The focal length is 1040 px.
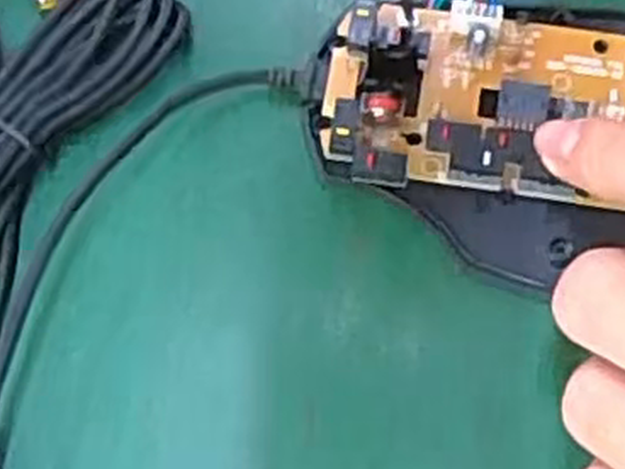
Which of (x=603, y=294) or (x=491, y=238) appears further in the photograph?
(x=491, y=238)

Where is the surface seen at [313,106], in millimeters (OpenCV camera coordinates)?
(0, -32, 260)

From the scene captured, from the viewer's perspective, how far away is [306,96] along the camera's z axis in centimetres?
26.2

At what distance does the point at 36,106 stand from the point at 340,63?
0.245 feet

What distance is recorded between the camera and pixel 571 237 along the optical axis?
24.8cm

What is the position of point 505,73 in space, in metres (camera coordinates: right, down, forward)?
(0.048, -0.040, 0.256)

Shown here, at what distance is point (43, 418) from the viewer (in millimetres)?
249

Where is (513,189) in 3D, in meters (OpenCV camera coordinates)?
(0.049, -0.011, 0.249)

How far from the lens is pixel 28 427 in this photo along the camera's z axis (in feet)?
0.818

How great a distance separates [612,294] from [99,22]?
14.5cm

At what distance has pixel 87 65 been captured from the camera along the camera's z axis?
0.259 m

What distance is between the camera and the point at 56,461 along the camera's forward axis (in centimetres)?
24.6

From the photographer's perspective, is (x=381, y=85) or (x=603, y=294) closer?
(x=603, y=294)

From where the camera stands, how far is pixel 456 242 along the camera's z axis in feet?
0.827

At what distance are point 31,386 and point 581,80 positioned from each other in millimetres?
152

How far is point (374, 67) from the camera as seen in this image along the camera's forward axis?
0.260 m

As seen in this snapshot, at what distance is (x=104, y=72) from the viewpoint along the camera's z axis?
25.9 centimetres

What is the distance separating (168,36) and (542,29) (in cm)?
9.3

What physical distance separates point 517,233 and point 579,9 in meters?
0.061

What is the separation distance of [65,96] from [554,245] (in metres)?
0.124
